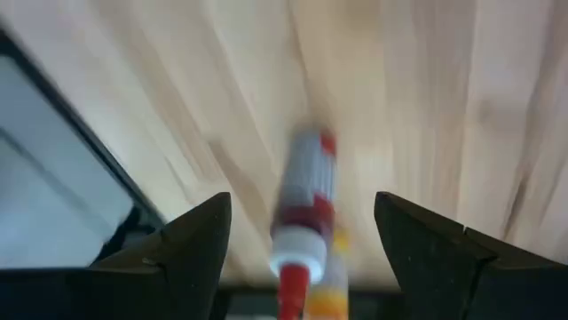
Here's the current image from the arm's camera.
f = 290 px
(1) Zoomed in at the bottom of this image and scrolling up, which of the red-capped squeeze bottle at (x=303, y=223) or the yellow bottle at (x=326, y=307) comes into view first?
Solution: The yellow bottle
(2) With only the camera's flash lighting them and equally reflective surfaces, which should I tell someone will look brighter, the red-capped squeeze bottle at (x=303, y=223) or the yellow bottle at (x=326, y=307)?
Solution: The red-capped squeeze bottle
